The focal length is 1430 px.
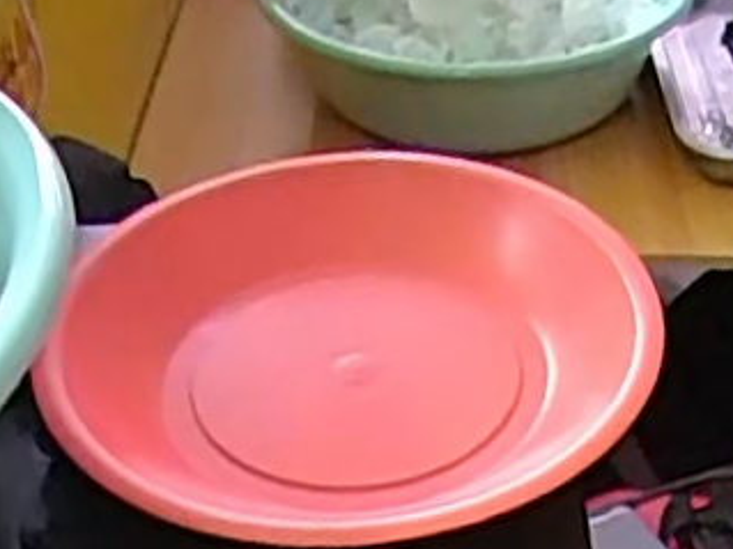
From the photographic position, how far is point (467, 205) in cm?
53.4

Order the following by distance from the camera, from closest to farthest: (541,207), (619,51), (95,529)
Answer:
(95,529), (541,207), (619,51)

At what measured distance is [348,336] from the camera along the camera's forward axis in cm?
50.4

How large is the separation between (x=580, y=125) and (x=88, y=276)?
0.586 metres

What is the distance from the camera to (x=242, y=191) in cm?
53.7

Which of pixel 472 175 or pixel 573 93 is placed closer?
pixel 472 175

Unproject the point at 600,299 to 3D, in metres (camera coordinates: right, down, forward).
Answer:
(0.078, 0.009, 0.474)

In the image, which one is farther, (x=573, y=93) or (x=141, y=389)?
(x=573, y=93)

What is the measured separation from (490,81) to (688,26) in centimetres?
27.6

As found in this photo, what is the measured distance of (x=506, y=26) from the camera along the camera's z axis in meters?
0.974

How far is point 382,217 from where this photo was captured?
53.9 centimetres

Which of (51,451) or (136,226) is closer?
(51,451)

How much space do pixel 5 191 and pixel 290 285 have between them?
12.3 cm

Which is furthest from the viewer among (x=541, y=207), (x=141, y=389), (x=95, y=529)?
(x=541, y=207)

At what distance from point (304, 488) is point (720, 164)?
582 mm

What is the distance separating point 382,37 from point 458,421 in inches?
20.97

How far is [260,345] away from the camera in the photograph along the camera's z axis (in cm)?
49.8

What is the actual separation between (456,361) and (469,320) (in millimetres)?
20

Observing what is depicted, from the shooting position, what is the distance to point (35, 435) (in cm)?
44.3

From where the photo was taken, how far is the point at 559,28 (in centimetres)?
98.1

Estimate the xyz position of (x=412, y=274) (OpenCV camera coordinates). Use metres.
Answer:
(0.017, 0.000, 0.528)

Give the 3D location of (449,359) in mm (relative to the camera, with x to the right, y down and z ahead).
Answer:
(28, 29, 485)

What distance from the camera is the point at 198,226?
51.5 centimetres
